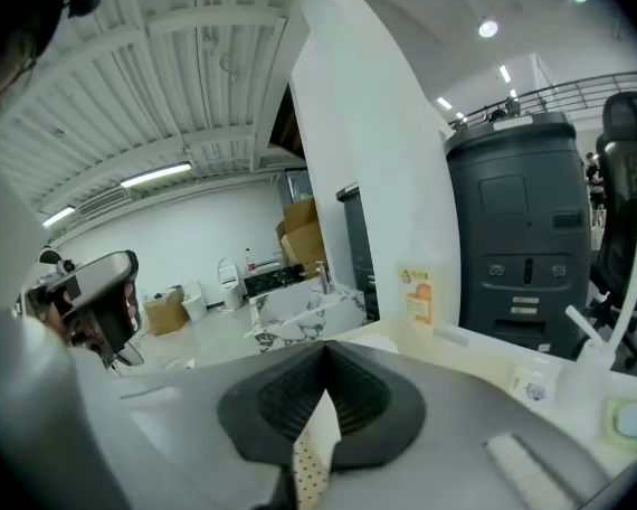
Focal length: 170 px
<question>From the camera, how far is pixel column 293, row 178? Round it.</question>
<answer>It's roughly 220cm from the lens.</answer>
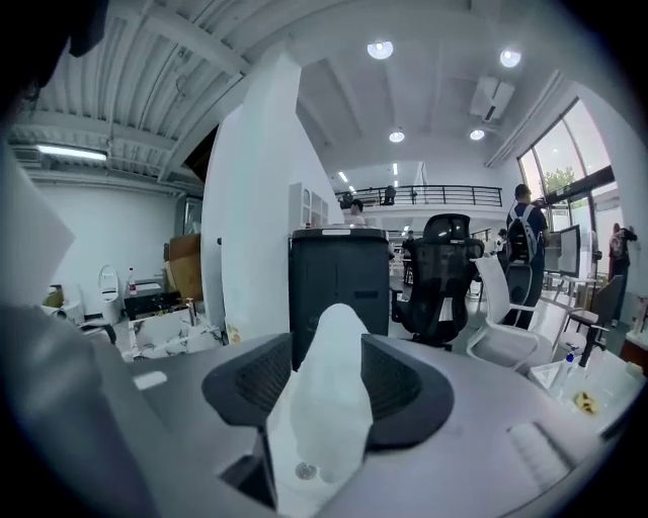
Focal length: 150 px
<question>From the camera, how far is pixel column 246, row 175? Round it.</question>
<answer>It's roughly 56cm from the lens.</answer>
